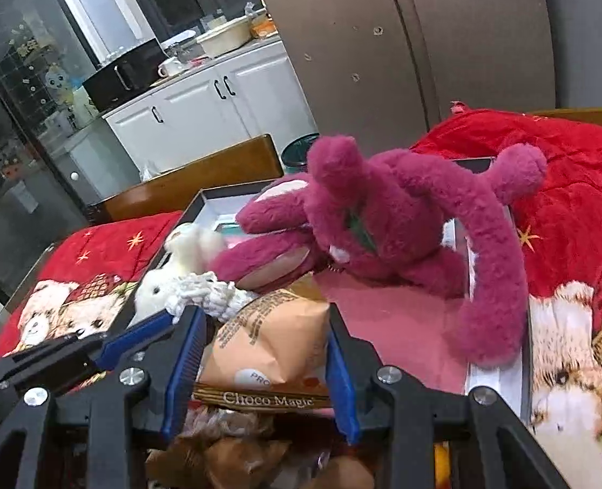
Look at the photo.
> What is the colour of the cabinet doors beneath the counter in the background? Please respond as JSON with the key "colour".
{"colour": "white"}
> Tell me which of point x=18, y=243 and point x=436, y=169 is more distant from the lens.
point x=18, y=243
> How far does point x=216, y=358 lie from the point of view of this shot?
around 103 millimetres
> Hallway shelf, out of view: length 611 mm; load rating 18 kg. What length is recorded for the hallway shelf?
The recorded length of the hallway shelf is 611 mm.
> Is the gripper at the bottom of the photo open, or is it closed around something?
The gripper is closed around a snack packet.
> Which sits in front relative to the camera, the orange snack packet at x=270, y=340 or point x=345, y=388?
point x=345, y=388
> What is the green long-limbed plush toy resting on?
The long-limbed plush toy is pink rather than green, and it is resting on an open box.
